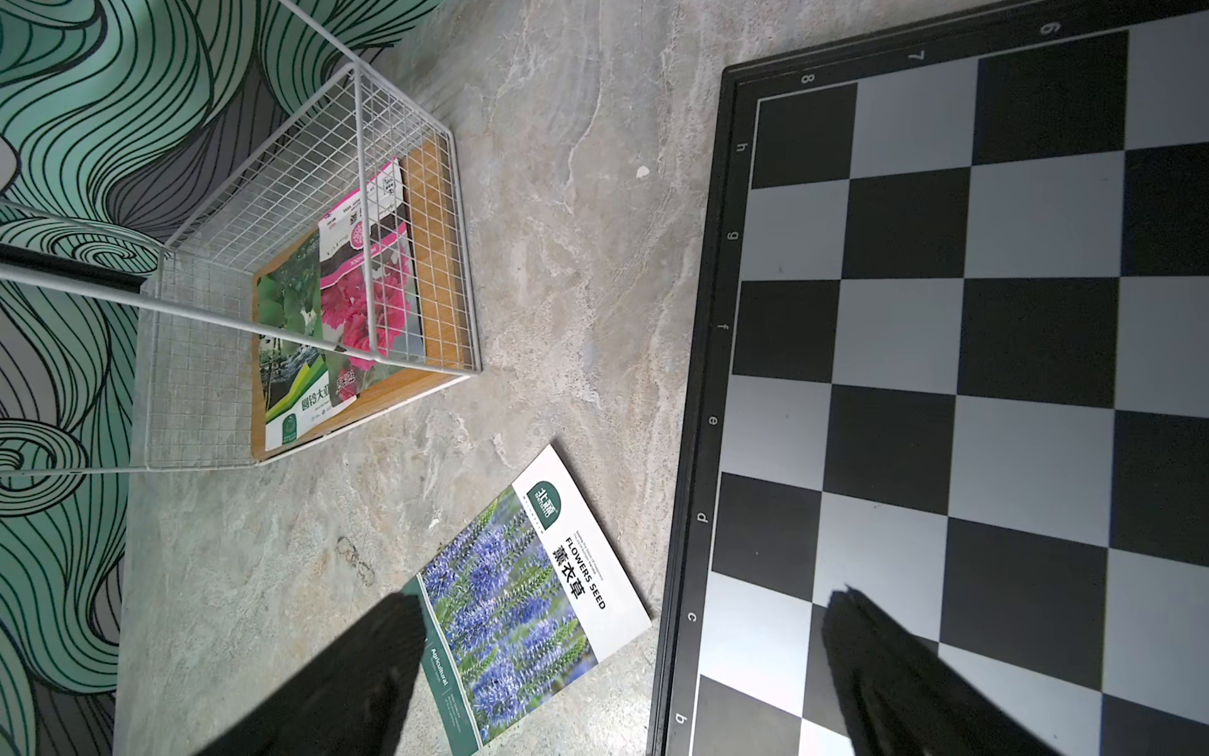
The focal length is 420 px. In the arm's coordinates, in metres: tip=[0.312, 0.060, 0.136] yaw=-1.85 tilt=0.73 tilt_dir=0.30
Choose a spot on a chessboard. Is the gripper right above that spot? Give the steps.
Chessboard: pixel (946, 442)
Going straight down, the gripper lands at: (718, 526)
Error right in the image ≈ 0.083 m
Error up in the image ≈ 0.035 m
Image right, in the arm's axes = (cos(yaw), sin(yaw)) = (cos(-1.85), sin(-1.85)) = (-0.276, -0.961)
Image up, in the arm's axes = (-sin(yaw), cos(yaw)) = (0.961, -0.276)
Move = error right * image right + error up * image up = 0.083 * (-0.276, -0.961) + 0.035 * (0.961, -0.276) = (0.011, -0.089) m
New position = tip + move = (0.312, 0.060) + (0.011, -0.089) = (0.323, -0.029) m
Distance to move = sqrt(0.011^2 + (-0.089)^2) = 0.090 m
Lined up (within 0.02 m)? 0.090 >= 0.02, so no
